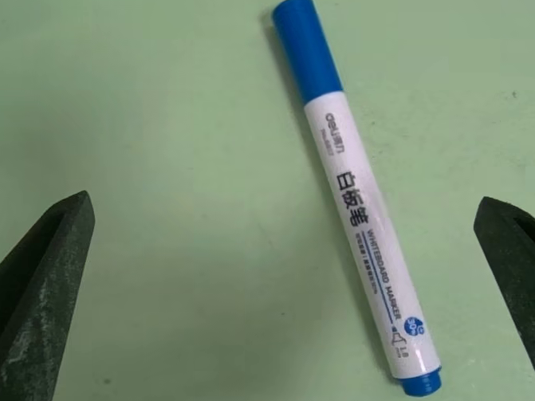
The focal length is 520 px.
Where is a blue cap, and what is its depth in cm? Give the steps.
Position in the image: (296, 19)
Edges: (286, 55), (325, 40)
Size in the image = √((325 - 286)² + (55 - 40)²) = 42 px
Actual size ≈ 1.4 cm
Distance from the camera = focal length · actual size / size in the image = 520 · 1.4 / 42 = 17.3 cm
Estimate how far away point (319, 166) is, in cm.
19.0
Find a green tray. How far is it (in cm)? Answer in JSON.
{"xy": [23, 69], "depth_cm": 20.1}
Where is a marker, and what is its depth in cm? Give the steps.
Position in the image: (391, 294)
Edges: (335, 204), (379, 189)
Size in the image = √((379 - 335)² + (204 - 189)²) = 46 px
Actual size ≈ 1.5 cm
Distance from the camera = focal length · actual size / size in the image = 520 · 1.5 / 46 = 17.0 cm
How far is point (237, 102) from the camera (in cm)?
19.4
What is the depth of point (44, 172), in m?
0.197
